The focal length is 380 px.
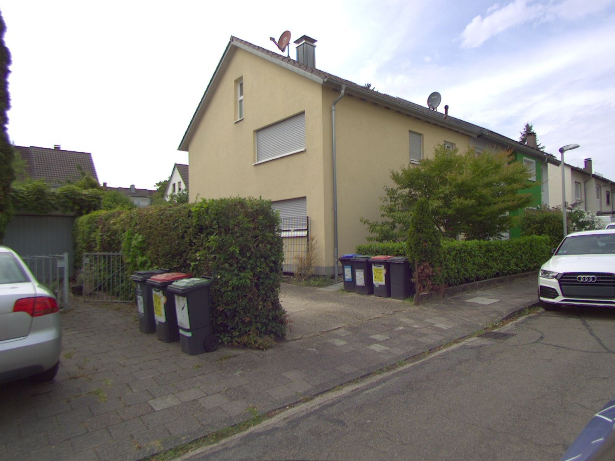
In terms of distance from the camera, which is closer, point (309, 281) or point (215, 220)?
point (215, 220)

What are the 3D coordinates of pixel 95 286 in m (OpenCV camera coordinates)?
(-5.75, 1.45, 10.29)

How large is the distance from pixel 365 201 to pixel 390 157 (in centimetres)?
209

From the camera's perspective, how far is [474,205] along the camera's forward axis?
1084 centimetres

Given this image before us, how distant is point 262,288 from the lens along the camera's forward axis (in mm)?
9854

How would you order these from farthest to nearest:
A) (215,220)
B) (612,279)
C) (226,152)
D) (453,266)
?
(226,152)
(453,266)
(612,279)
(215,220)

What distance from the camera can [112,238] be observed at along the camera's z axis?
902 centimetres

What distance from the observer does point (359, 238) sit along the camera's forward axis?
12.5 m

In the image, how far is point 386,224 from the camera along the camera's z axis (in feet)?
37.7

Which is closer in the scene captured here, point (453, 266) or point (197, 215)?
point (197, 215)

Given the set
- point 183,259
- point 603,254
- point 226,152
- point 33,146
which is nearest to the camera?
point 183,259

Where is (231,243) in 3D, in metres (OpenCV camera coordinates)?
(-1.00, 0.16, 4.99)

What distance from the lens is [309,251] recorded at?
11.5 meters

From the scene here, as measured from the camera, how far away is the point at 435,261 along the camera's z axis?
322 inches

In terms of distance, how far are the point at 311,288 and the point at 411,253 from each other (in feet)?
9.36

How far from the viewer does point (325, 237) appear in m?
11.5

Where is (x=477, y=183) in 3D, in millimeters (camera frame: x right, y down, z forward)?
(4751, -1272, 10700)

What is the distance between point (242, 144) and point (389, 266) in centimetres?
856

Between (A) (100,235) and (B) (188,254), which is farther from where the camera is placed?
(A) (100,235)

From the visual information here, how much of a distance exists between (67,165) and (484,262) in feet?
136

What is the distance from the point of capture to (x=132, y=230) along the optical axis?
737cm

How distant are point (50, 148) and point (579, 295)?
151ft

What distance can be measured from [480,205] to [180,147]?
14.0 metres
